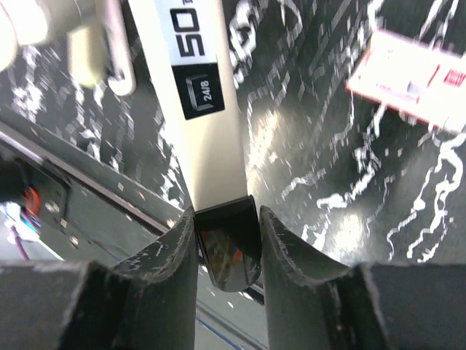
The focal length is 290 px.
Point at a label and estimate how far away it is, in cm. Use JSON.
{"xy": [403, 74], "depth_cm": 18.9}
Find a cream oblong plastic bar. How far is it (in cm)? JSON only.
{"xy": [182, 32], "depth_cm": 9.1}
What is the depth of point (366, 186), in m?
0.217
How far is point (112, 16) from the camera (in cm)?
29.0
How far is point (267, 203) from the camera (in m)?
0.255
